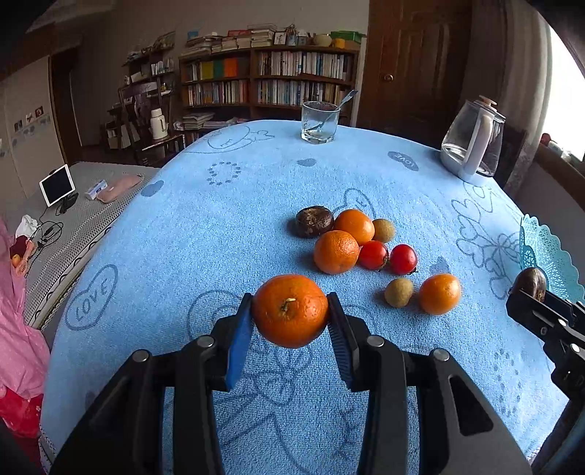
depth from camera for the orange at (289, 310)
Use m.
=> approx. 0.097 m
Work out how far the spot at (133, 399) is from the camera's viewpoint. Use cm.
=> approx. 4.2 cm
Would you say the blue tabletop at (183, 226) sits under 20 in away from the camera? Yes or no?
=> yes
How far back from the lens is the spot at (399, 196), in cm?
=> approx. 29.3 cm
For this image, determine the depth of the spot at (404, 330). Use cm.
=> approx. 15.9 cm
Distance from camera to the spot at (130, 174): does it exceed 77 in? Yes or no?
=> no
